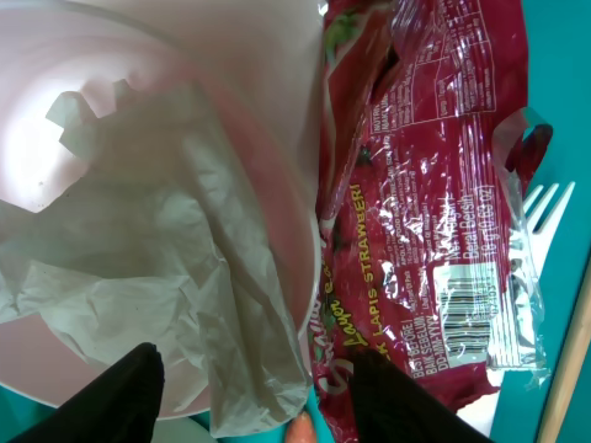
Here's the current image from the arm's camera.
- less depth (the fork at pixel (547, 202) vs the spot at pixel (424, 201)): The spot at pixel (424, 201)
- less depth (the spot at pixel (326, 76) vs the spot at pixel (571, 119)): The spot at pixel (326, 76)
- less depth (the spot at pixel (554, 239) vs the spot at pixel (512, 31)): The spot at pixel (512, 31)
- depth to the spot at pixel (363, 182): 116 mm
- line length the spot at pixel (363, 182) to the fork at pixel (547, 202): 73 mm
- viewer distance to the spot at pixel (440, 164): 113 mm
